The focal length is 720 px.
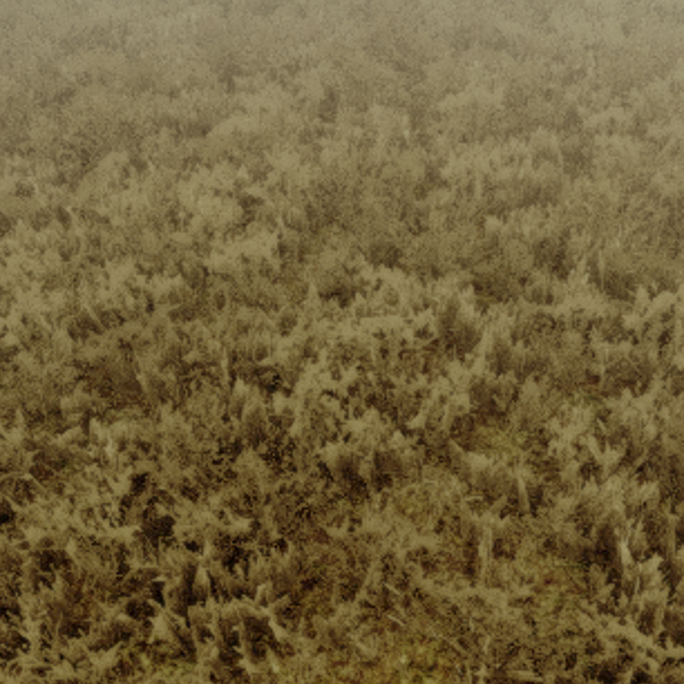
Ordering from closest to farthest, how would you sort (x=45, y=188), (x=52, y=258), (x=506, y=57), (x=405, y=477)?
1. (x=405, y=477)
2. (x=52, y=258)
3. (x=45, y=188)
4. (x=506, y=57)

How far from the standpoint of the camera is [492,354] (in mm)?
4567

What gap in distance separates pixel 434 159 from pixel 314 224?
1.34 meters

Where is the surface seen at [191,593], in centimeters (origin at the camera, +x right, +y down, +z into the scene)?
(-75, 123, 362)

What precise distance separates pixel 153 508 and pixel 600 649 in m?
2.32

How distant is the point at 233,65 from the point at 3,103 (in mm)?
2587

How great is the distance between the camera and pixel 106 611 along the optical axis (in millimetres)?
3429

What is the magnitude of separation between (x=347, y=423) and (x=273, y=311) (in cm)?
129

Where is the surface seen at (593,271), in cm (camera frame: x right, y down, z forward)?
(185, -53, 525)

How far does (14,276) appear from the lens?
529cm

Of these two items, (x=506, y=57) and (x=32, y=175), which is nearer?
(x=32, y=175)

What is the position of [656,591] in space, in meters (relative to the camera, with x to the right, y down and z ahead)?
(1.36, 1.07, 3.16)

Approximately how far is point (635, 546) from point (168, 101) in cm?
618

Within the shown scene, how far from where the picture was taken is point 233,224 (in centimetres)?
599

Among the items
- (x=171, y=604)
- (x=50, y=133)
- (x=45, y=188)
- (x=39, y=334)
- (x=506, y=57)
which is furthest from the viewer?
(x=506, y=57)

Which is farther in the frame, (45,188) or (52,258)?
(45,188)

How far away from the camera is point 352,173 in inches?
232

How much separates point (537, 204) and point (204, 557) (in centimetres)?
367

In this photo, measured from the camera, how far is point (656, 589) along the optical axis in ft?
10.6

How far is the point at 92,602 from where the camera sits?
3.72 metres

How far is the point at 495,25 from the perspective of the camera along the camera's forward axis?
8.46m

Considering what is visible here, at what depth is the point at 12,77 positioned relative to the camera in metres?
8.08

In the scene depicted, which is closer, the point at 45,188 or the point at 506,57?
the point at 45,188
